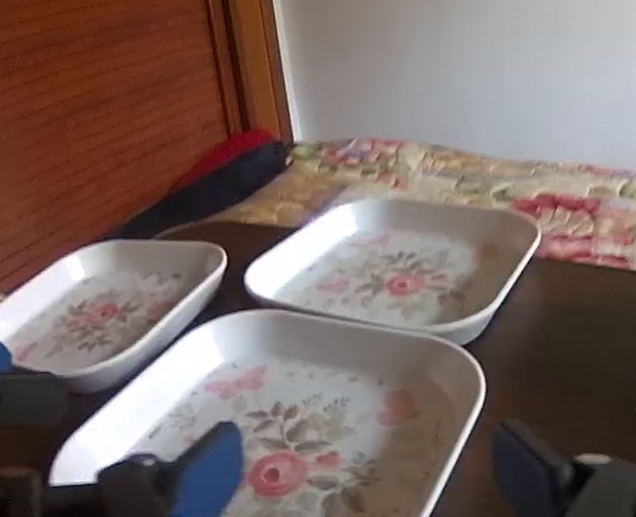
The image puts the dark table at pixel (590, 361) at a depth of 25.3 cm.
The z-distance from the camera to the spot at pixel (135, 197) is 110.9 cm.
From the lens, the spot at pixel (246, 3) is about 210.1 cm away.
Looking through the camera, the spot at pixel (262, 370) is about 28.4 cm away.
